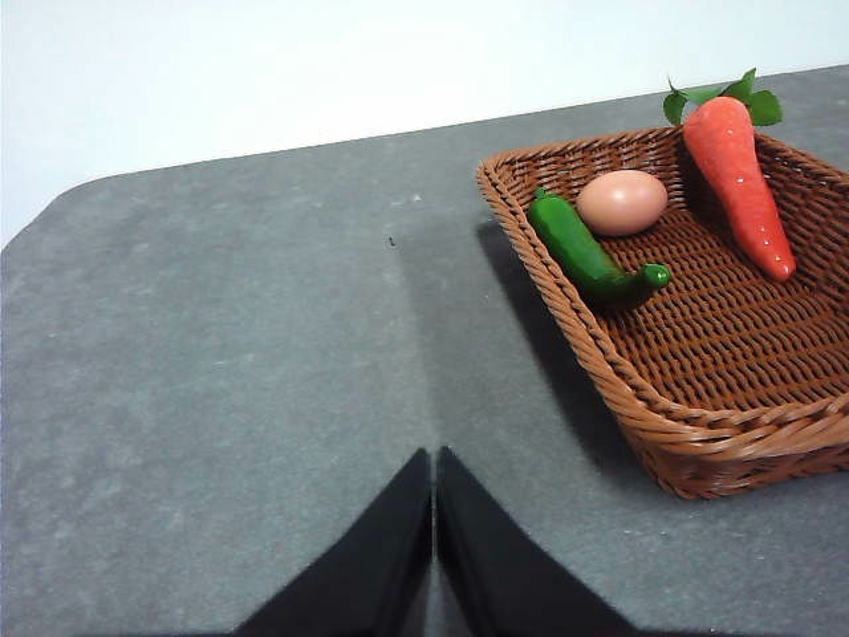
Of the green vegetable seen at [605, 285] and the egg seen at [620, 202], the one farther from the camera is the egg.
